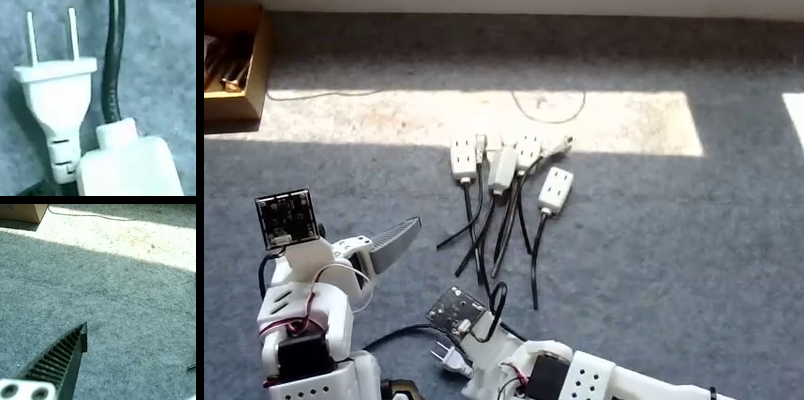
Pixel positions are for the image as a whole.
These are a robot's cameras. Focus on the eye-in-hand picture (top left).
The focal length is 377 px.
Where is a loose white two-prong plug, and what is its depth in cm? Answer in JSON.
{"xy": [55, 86], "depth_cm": 11.3}
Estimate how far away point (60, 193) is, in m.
0.13
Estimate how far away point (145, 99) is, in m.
0.12
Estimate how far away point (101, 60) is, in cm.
11.8
